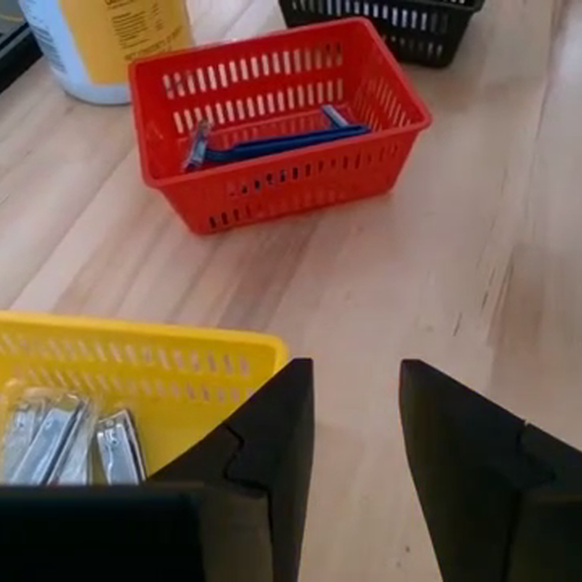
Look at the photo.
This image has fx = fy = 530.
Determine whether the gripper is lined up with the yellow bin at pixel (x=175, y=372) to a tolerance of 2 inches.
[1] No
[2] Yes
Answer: 1
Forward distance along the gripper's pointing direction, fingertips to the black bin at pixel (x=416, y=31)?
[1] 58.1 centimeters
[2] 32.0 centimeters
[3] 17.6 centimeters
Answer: 2
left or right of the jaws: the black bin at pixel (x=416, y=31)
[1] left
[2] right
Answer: 2
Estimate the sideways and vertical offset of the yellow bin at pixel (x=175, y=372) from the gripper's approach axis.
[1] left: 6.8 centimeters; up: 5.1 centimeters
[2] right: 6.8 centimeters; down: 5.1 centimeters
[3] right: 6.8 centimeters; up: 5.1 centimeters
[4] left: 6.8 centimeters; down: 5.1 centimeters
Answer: 4
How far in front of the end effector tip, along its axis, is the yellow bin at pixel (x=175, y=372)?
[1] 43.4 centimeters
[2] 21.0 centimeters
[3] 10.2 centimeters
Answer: 3
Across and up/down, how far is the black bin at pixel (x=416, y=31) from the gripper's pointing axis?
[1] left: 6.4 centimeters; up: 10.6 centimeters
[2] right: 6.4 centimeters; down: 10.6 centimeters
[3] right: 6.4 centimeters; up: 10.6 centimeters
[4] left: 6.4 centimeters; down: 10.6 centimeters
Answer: 3
